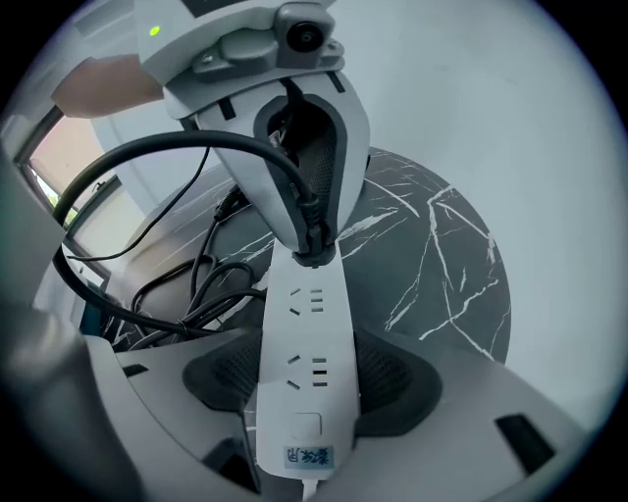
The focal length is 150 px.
How far from the camera would you say point (411, 281) is?
(1) 262 millimeters
(2) 60 millimeters
(3) 125 millimeters
(4) 548 millimeters
3
Q: distance between point (215, 231) and point (411, 281)?
(1) 440 millimeters
(2) 254 millimeters
2
How far into the scene is point (215, 231), counting from the camera?
(1) 421 millimeters
(2) 926 millimeters
(3) 192 millimeters
(4) 2034 millimeters
3
Which is farther from the spot the photo was taken from, point (210, 296) or point (439, 175)?
(1) point (210, 296)
(2) point (439, 175)
2
Could you estimate how far point (301, 246) is from the camera?
(1) 96 millimeters
(2) 64 millimeters
(3) 42 millimeters
1
